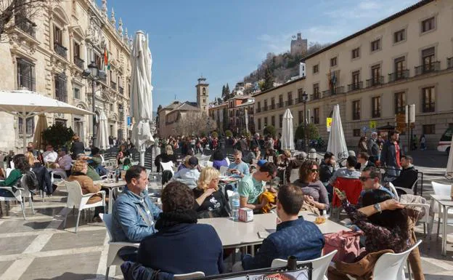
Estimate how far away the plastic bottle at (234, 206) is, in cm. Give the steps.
Endpoints: (235, 191), (235, 220)
True span ≈ 34.0 cm
Apparent span = 220 - 191 = 29 px
Focal length ≈ 320 px
Distance from the camera = focal length · true span / apparent span = 320 · 34.0 / 29 = 375.2 cm
